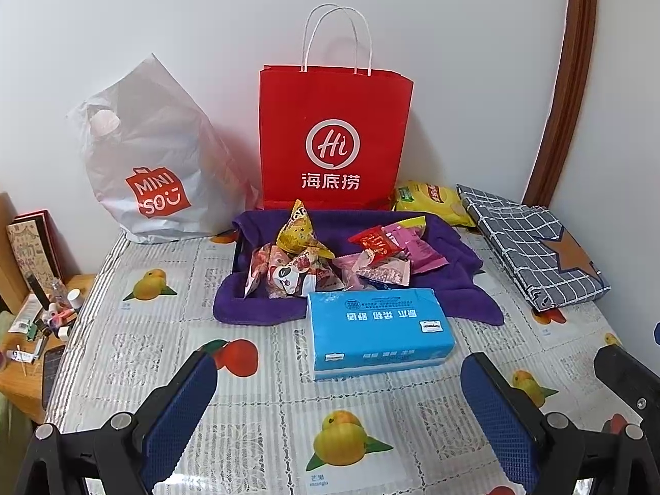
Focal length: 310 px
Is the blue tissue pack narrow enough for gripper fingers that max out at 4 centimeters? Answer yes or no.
No

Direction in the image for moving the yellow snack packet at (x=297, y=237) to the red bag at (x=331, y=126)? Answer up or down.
Up

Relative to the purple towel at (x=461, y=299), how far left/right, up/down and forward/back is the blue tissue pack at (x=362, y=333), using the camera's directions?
Left 14.4 centimeters; down 2.4 centimeters; back 9.0 centimeters

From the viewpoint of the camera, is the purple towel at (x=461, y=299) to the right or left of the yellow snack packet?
Right

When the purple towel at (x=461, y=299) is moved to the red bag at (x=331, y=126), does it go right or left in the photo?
Left

